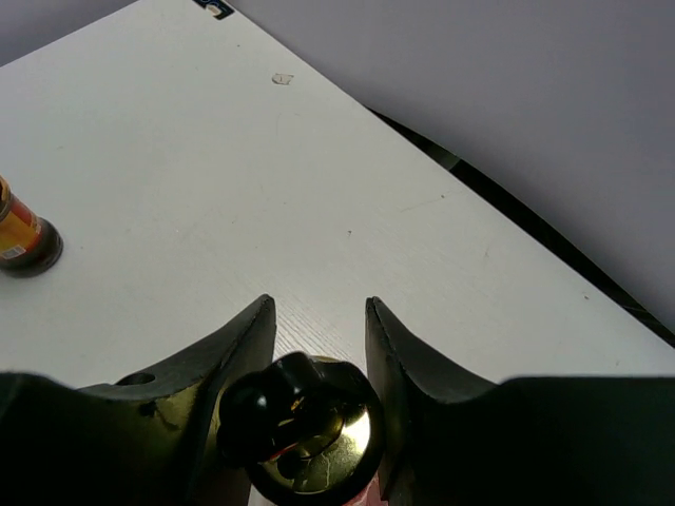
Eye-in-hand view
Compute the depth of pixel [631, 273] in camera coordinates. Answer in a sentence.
The range from the camera to pixel [631, 273] is 513mm.
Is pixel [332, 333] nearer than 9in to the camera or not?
Nope
